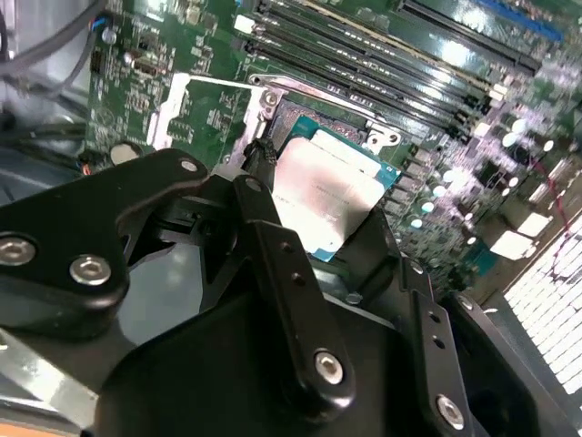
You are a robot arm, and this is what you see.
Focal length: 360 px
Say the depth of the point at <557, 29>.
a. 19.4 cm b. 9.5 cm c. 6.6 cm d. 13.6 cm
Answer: a.
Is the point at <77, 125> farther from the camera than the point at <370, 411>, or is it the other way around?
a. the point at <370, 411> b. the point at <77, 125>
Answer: b.
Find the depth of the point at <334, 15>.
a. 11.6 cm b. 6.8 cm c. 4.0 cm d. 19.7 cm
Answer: d.
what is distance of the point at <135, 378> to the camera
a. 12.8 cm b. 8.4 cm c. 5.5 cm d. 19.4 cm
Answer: c.
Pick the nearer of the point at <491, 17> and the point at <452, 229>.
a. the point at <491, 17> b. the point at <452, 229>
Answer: a.
